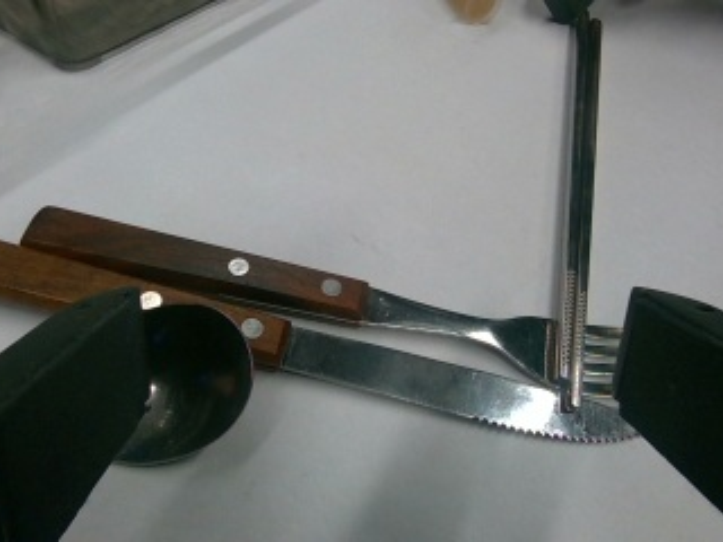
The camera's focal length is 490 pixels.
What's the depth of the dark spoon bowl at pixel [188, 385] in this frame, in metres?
0.11 m.
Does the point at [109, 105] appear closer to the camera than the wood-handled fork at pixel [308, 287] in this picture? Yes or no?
No.
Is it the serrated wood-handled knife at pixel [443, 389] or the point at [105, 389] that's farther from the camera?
The serrated wood-handled knife at pixel [443, 389].
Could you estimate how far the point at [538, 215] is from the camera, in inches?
7 in.
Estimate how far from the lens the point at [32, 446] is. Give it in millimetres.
58 mm.
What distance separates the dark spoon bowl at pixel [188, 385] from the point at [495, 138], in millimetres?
160 mm.
